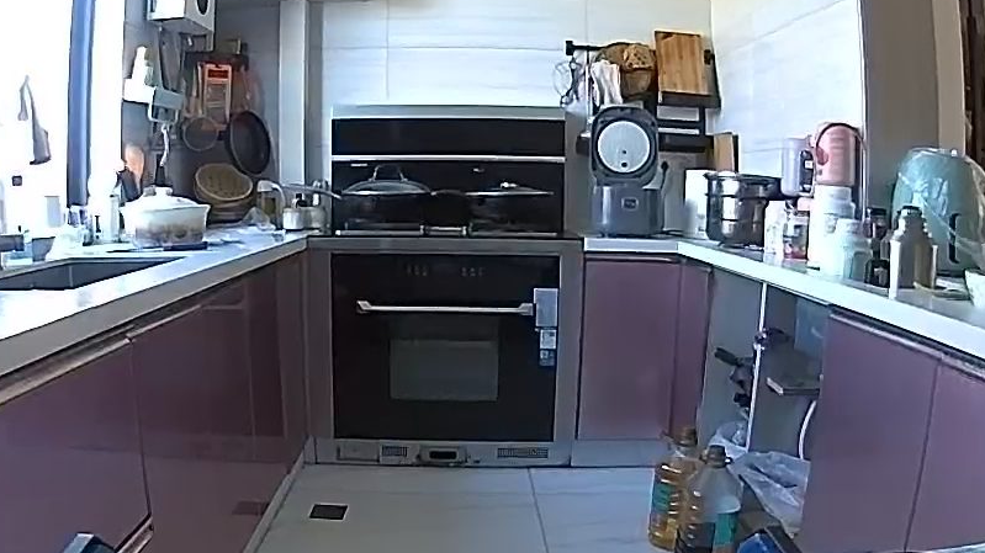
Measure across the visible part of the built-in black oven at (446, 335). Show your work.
Actual span ~ 75.1 cm
Edges: (446, 237), (446, 463)
Span in pixels = 463 - 237 = 226 px
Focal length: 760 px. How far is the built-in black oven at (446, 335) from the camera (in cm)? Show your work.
Distance from the camera = focal length * actual span / span in pixels = 760 * 75.1 / 226 = 252.5 cm
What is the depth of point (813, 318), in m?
1.51
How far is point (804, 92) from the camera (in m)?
1.97
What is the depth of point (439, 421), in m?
2.50
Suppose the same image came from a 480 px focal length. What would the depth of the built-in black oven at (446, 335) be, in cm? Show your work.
Distance from the camera = focal length * actual span / span in pixels = 480 * 75.1 / 226 = 159.5 cm
